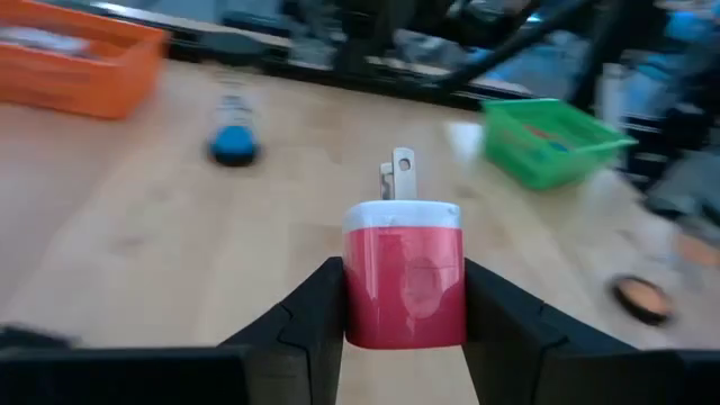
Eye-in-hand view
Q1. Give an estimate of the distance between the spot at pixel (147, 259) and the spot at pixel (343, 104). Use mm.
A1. 307 mm

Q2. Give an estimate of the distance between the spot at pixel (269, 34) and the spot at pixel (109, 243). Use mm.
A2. 435 mm

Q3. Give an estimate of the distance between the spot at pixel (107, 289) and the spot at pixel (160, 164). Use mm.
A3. 124 mm

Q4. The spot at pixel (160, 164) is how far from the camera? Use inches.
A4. 11.6 in

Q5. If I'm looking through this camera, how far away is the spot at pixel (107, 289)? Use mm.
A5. 201 mm

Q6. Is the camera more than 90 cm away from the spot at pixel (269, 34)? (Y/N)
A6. N

